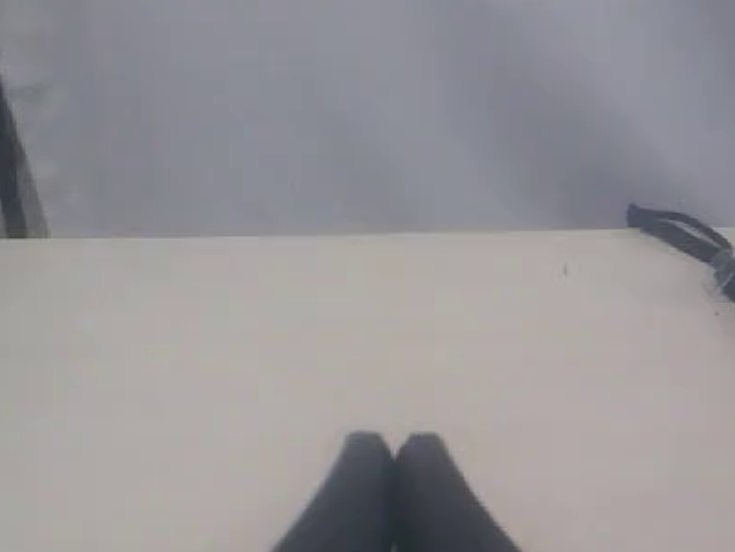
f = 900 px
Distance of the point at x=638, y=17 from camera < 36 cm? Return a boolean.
false

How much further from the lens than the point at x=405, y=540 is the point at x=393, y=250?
about 60 cm

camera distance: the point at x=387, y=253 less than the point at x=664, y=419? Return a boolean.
false

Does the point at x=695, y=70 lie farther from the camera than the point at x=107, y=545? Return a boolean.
true

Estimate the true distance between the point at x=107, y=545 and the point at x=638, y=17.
about 70 cm

